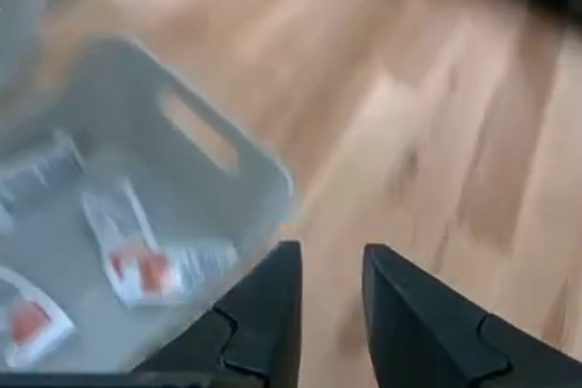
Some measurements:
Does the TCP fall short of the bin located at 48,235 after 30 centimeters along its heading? no
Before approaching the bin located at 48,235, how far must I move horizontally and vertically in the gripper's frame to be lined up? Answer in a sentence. It's 5.3 inches to the left and 2.7 inches down in the gripper's frame.
